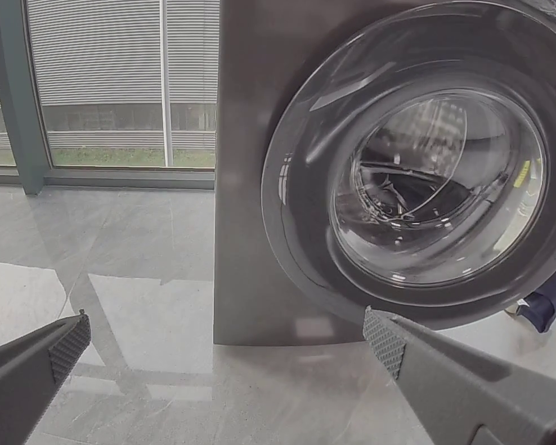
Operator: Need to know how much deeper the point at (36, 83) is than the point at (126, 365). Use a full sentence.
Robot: Behind the point at (126, 365), at a greater camera distance, sits the point at (36, 83), by 9.6 inches.
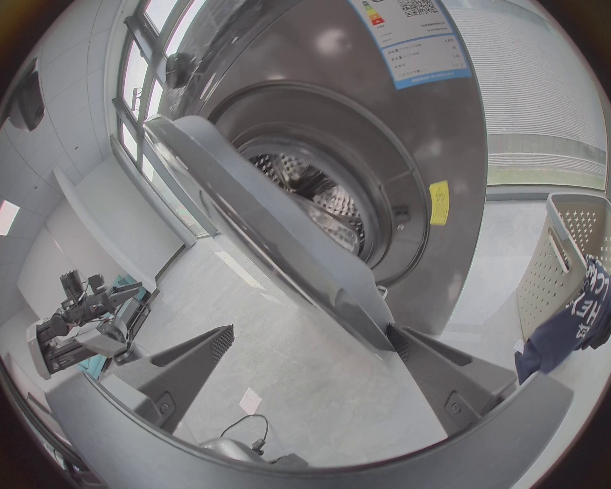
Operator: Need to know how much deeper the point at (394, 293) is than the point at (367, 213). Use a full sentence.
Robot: Behind the point at (367, 213), at a greater camera distance, sits the point at (394, 293), by 4.0 inches.
